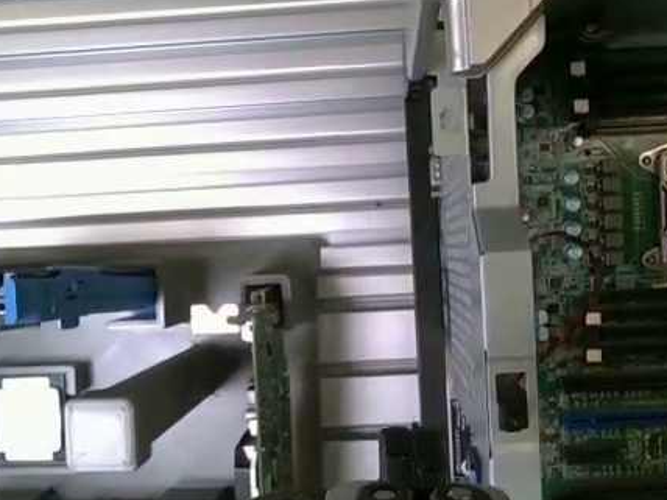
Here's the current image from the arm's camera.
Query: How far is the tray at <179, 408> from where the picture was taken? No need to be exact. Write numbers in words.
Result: Thirty centimetres
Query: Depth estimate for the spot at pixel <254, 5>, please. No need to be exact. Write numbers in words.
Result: Thirty-eight centimetres
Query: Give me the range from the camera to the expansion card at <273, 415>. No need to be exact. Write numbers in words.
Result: Thirty-two centimetres
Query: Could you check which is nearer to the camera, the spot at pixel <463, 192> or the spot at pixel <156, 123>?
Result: The spot at pixel <463, 192>
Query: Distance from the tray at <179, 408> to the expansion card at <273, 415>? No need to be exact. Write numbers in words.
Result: Five centimetres
